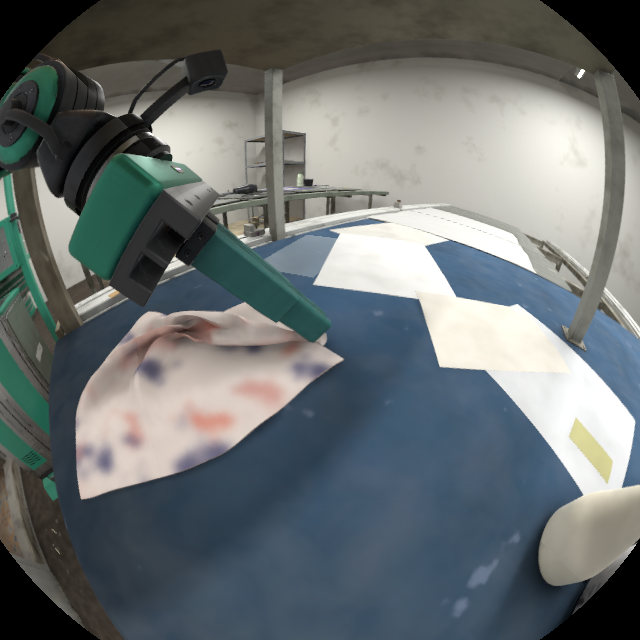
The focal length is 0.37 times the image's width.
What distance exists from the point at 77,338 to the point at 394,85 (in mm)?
3563

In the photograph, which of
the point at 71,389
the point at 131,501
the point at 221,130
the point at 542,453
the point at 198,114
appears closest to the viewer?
the point at 131,501

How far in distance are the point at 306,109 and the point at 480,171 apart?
2731 mm

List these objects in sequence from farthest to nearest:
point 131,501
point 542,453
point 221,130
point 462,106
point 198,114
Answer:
point 221,130, point 198,114, point 462,106, point 542,453, point 131,501

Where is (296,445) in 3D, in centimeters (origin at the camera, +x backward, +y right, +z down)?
(-13.5, -1.5, 8.1)

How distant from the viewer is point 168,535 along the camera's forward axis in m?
0.07

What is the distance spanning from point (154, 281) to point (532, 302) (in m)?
0.52

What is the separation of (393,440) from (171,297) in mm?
321

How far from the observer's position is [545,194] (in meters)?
1.38

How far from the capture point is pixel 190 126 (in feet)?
8.15

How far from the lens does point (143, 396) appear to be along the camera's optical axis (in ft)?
0.48

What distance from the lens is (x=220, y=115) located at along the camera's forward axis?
2.73m

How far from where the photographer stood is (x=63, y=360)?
0.17 m

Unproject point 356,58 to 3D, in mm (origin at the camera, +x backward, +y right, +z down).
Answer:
(-1627, 475, -3400)

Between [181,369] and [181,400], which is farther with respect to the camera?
[181,369]

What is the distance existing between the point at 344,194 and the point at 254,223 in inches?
66.80

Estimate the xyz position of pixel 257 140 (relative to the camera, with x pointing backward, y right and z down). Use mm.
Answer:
(-3228, -1120, -3216)

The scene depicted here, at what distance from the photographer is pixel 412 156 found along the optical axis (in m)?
2.20

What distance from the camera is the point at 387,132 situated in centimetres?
220.5

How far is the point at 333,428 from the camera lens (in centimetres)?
14.7

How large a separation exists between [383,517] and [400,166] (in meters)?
3.19

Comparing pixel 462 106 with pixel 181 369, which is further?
pixel 462 106

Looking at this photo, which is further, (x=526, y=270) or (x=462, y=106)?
(x=462, y=106)
